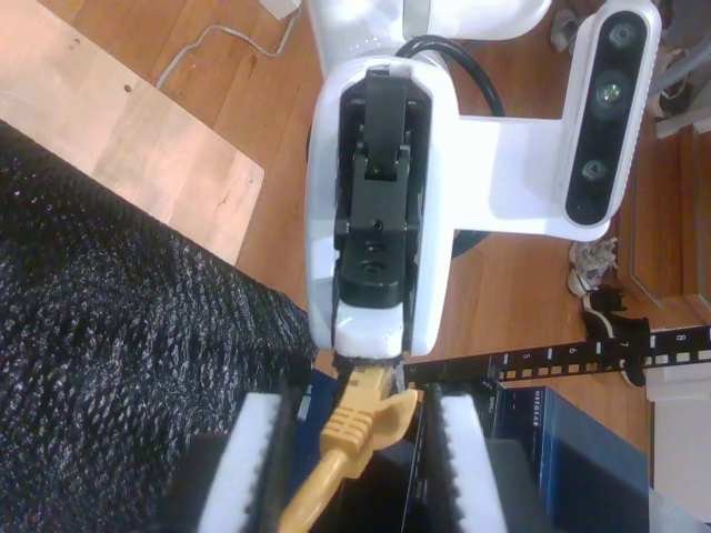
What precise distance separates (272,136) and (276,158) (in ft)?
0.212

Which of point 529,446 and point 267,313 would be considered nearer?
point 529,446

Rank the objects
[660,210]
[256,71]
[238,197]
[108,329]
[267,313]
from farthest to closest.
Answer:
[660,210], [256,71], [238,197], [267,313], [108,329]

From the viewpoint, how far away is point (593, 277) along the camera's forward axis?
9.957 feet

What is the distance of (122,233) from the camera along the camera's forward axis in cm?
55.6

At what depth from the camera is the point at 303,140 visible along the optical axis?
1993 mm

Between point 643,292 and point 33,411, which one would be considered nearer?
point 33,411

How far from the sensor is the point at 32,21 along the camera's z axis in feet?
2.132

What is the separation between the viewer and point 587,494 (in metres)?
0.603

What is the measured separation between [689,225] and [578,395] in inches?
46.71

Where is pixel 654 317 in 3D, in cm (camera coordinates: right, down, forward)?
(136.6, 24.9, 319.6)

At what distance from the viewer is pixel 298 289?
188.4 cm

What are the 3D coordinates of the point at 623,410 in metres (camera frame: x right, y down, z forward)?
(1.133, 0.638, 2.970)

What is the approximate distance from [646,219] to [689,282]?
0.350 meters

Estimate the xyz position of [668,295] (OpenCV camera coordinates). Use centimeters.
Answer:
(140.0, 14.7, 313.4)

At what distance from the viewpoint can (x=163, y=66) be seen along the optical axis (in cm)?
169.3

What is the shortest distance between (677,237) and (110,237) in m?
3.341

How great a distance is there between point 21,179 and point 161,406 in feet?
0.679

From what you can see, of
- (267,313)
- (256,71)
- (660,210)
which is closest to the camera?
(267,313)

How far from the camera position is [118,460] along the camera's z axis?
0.526m

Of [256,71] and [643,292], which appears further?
[643,292]

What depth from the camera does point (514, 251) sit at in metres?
2.683

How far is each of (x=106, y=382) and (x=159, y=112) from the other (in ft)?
1.059
